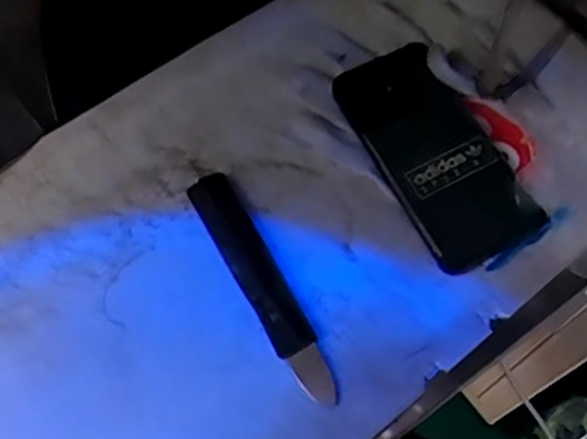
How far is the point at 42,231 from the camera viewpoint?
0.475 m

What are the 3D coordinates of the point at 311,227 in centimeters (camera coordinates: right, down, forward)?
(1.2, 0.6, 48.7)

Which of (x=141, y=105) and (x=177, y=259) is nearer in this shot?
(x=177, y=259)

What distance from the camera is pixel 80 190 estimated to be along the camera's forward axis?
0.485m

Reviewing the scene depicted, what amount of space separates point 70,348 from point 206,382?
8.6 cm

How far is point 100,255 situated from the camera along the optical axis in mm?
469

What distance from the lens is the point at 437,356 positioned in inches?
17.66

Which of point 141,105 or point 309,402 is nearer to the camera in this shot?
point 309,402

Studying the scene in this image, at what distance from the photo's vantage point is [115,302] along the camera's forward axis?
0.457 metres

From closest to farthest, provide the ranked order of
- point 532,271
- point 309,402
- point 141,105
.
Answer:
point 309,402 → point 532,271 → point 141,105

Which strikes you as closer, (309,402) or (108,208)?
(309,402)

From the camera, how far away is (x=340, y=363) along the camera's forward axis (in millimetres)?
442

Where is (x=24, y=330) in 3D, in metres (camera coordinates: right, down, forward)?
(-0.166, 0.069, 0.448)

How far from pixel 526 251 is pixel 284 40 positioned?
235mm

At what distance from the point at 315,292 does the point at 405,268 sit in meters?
0.061

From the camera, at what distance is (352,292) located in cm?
46.3

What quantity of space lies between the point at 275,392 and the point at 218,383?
0.117 ft

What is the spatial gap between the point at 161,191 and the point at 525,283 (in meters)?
0.253

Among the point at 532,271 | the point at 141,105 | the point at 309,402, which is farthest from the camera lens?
the point at 141,105

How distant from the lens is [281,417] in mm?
428

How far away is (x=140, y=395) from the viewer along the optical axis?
0.435 meters

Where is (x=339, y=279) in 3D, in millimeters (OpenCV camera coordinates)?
(30, 39, 467)

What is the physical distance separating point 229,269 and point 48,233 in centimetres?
12.2
